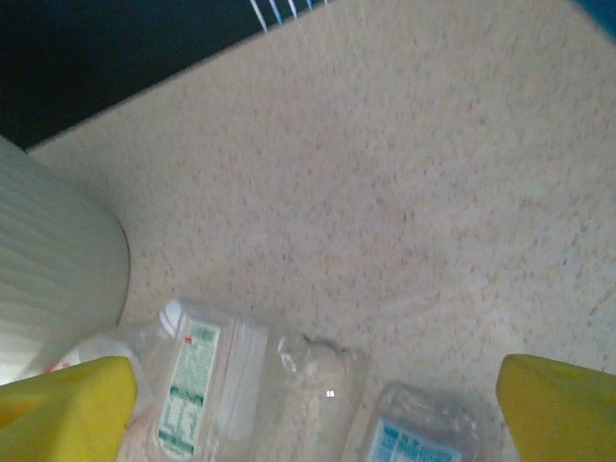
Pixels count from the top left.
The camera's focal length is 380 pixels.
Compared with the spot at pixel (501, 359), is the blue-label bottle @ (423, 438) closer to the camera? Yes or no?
yes
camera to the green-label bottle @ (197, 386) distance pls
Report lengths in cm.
Close to 21.6 centimetres.
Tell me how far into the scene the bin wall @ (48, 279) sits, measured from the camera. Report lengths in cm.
Roughly 26.7 centimetres.
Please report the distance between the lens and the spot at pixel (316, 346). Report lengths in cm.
It's about 21.3 centimetres away.
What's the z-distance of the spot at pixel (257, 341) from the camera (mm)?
About 223 millimetres from the camera.
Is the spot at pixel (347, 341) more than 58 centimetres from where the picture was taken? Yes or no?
no
